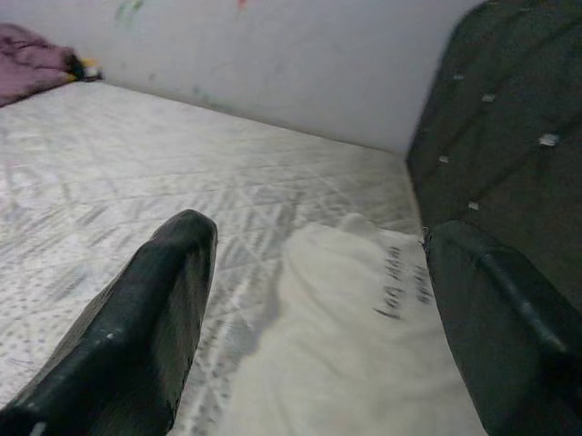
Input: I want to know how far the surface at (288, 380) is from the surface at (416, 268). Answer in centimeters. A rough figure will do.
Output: About 25 cm, straight-line.
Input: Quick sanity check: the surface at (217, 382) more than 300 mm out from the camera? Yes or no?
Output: yes
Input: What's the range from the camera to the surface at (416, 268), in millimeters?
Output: About 535 mm from the camera.
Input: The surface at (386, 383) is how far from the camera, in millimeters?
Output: Estimated at 366 mm.
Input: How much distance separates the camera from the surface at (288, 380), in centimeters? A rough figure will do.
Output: That's 39 cm.
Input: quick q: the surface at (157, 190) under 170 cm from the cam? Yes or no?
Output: yes
